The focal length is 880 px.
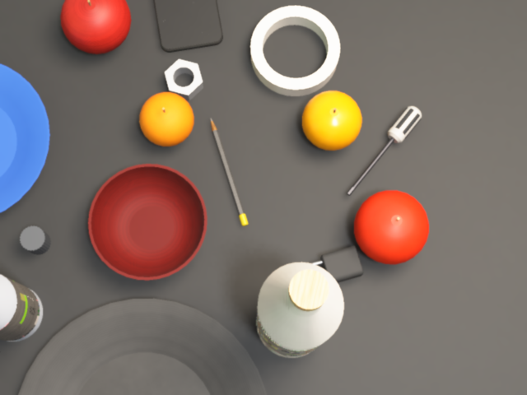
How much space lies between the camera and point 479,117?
1.01 meters

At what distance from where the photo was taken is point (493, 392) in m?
0.94

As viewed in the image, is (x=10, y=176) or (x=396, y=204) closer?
(x=396, y=204)

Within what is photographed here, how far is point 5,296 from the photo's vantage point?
2.694 ft

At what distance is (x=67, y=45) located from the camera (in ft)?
3.35

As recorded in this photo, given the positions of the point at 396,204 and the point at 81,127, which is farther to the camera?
the point at 81,127

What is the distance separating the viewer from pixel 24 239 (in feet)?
3.08

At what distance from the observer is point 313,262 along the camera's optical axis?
0.95 m

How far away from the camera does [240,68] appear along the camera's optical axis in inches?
40.08

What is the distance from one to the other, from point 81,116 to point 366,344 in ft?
1.35

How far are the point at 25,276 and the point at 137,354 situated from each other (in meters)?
0.15

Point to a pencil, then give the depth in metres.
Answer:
(229, 175), 0.982 metres

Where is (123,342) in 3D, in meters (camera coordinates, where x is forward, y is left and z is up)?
(0.939, 0.149, -0.156)

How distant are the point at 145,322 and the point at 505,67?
50.6 cm

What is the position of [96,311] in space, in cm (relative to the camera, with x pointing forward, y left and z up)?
(93.6, 17.8, -12.2)

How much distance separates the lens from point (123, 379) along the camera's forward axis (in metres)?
0.93

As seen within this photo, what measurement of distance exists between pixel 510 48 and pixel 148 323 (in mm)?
524
